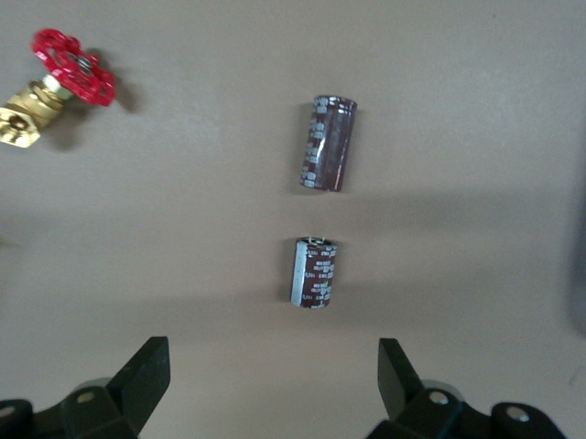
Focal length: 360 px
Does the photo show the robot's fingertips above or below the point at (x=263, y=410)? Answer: above
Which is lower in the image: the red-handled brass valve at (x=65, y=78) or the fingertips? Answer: the fingertips
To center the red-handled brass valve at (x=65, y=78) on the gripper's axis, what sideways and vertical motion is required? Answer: 12.5 centimeters left, 14.4 centimeters up
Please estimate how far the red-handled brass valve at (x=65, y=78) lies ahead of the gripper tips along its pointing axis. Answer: 5.5 centimeters
